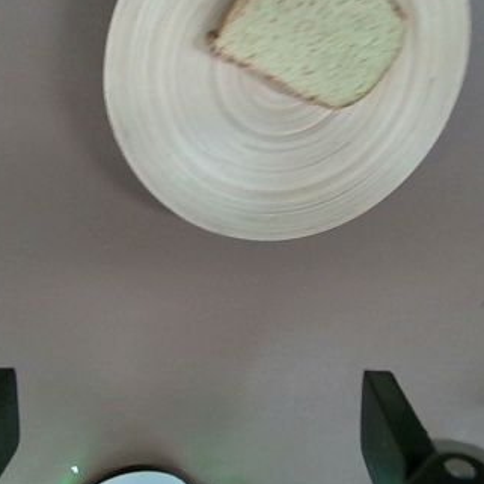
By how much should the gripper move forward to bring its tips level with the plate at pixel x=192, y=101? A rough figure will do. Around 328 millimetres
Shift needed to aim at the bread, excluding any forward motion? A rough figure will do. 76 millimetres right; 163 millimetres up
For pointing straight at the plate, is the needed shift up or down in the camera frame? Up
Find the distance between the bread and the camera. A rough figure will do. Around 457 millimetres
